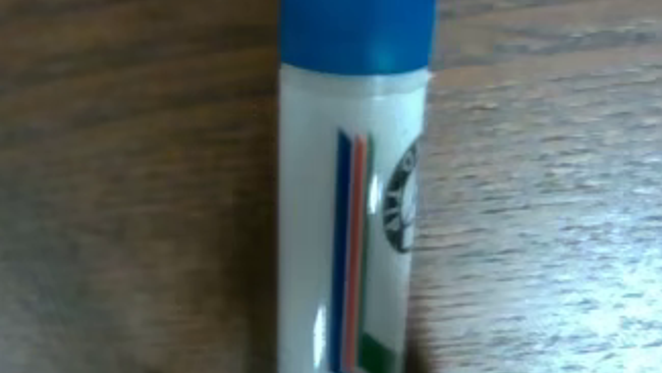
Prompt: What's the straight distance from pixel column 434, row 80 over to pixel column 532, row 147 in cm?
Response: 1.5 centimeters

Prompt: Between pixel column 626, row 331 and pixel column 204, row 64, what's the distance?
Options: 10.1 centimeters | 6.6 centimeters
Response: 6.6 centimeters

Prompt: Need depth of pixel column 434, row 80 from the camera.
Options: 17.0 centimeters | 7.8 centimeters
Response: 7.8 centimeters

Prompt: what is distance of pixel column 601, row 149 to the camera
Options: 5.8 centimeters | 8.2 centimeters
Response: 8.2 centimeters

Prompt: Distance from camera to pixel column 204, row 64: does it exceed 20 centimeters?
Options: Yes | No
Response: No

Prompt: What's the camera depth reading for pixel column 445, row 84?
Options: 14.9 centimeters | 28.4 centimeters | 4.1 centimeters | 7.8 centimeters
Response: 7.8 centimeters

